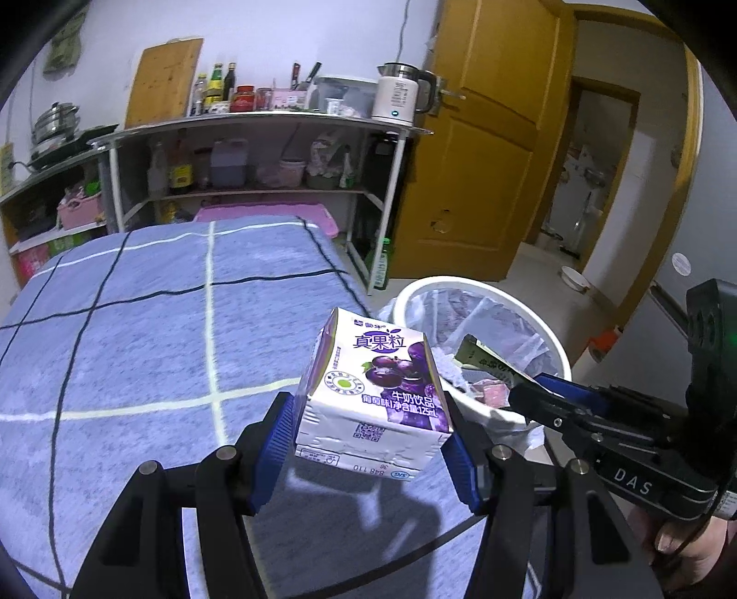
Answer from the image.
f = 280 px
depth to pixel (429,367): 4.6 inches
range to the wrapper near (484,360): 6.6 inches
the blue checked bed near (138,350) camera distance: 8.0 inches
